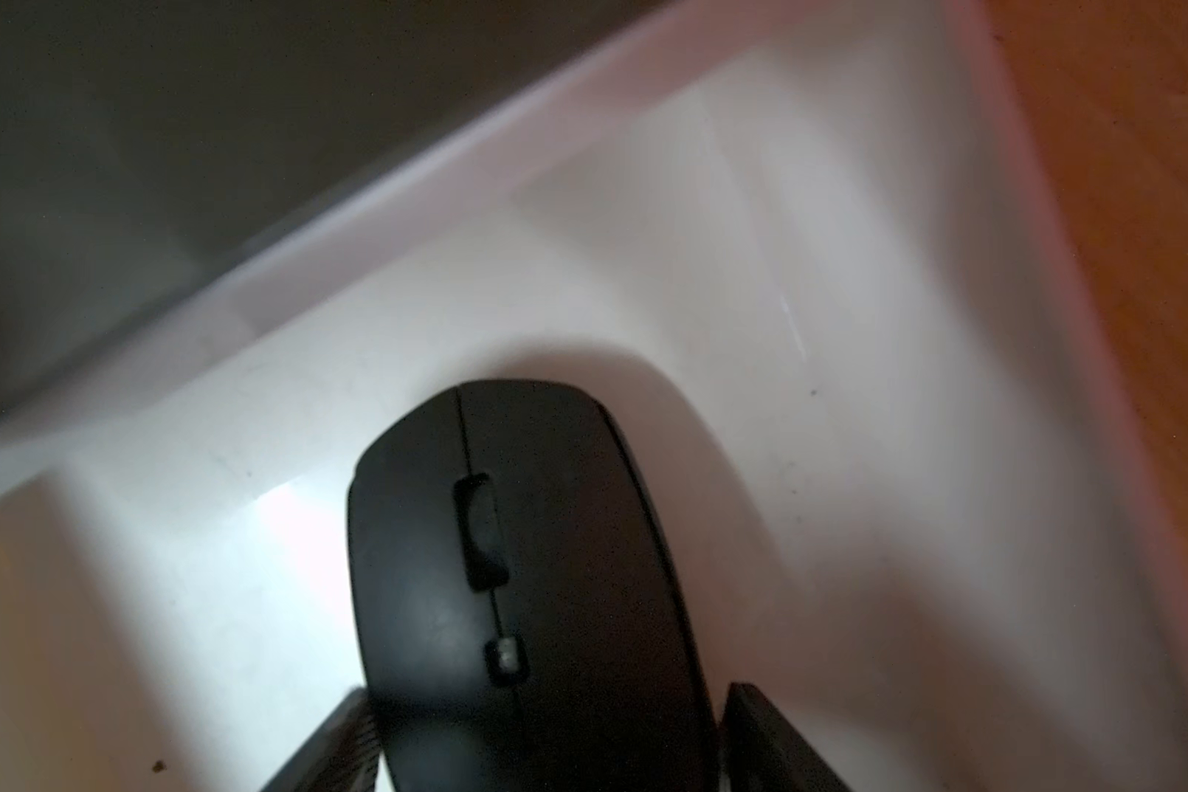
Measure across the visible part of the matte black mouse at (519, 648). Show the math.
Real span ≈ 5.5 cm
Edges: (366, 688), (684, 606)
Apparent span = √((684 - 366)² + (688 - 606)²) = 328 px
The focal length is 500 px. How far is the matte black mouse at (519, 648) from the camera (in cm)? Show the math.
Depth = focal length · real span / apparent span = 500 · 5.5 / 328 = 8.4 cm
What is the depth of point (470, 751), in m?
0.08
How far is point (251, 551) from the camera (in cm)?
11.1
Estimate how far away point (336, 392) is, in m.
0.11
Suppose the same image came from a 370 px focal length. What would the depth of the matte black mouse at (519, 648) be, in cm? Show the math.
Depth = focal length · real span / apparent span = 370 · 5.5 / 328 = 6.2 cm
